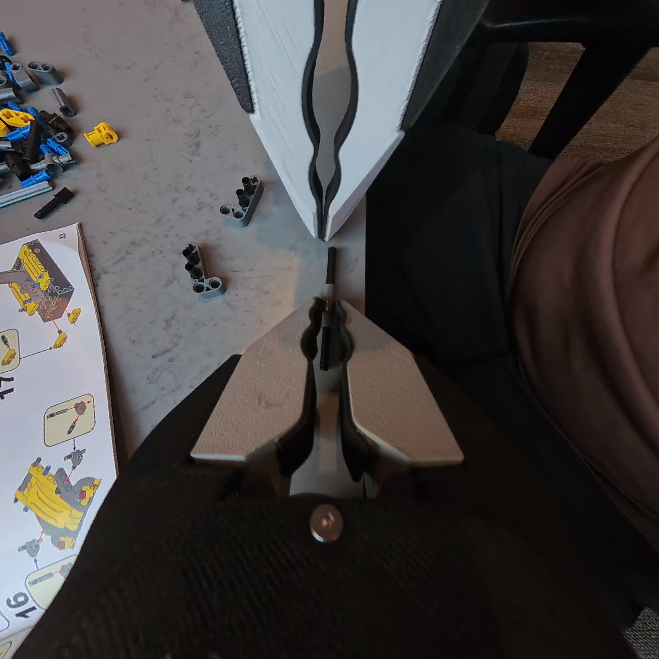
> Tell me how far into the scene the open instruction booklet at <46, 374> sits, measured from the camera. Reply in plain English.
135 millimeters from the camera.
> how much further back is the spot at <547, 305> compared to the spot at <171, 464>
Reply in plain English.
The spot at <547, 305> is farther by 157 millimeters.
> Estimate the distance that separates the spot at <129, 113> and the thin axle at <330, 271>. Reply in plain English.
That's roughly 170 millimeters.
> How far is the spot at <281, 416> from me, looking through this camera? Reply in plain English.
Estimated at 74 millimeters.
